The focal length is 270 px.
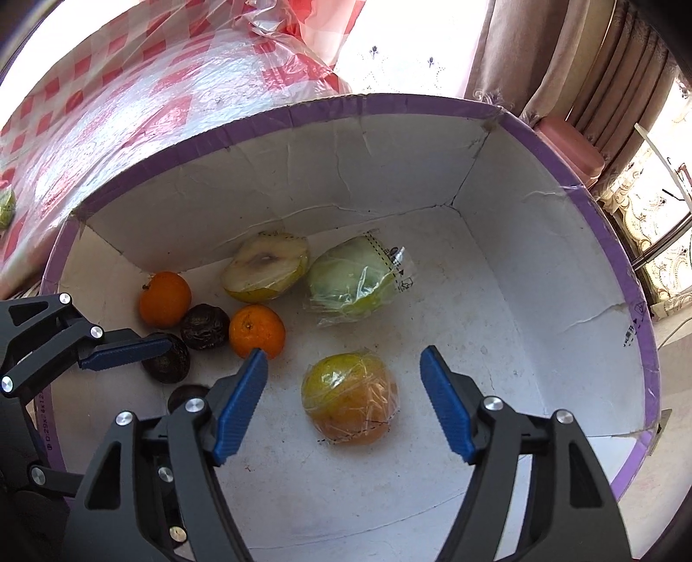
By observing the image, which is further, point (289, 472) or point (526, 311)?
point (526, 311)

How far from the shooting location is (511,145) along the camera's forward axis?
140 mm

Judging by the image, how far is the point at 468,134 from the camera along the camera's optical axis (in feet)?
0.50

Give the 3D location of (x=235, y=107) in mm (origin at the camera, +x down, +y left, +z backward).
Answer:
(-107, 66, -125)

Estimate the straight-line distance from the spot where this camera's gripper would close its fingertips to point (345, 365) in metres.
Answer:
0.03

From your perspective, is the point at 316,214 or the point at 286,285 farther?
the point at 316,214

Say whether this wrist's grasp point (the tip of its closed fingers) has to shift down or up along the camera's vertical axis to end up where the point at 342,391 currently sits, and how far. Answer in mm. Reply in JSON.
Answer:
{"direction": "down", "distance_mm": 24}

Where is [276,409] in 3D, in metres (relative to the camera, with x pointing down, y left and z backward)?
(0.084, 0.046, -0.162)

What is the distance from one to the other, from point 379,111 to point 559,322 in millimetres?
187

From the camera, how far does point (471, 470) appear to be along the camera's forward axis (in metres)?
0.14

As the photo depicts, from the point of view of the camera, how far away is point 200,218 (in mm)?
158

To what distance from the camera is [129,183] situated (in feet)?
0.35

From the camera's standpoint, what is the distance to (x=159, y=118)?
5.11 inches

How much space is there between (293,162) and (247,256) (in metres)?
0.07

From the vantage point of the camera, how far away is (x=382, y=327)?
0.19 metres

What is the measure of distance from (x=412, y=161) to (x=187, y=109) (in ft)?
0.55

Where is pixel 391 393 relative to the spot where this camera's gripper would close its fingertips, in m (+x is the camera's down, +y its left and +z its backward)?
(0.028, -0.026, -0.018)

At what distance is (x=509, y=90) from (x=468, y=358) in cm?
89.9

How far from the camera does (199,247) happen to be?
0.596 feet

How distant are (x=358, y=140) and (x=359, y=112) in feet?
0.07

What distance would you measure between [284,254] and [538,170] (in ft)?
0.60

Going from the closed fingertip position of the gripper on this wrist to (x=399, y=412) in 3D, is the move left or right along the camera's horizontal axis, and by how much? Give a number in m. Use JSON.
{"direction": "right", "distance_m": 0.036}

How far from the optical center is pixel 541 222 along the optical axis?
0.14 metres

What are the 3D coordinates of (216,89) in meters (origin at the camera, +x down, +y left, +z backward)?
(-0.144, 0.094, -0.140)
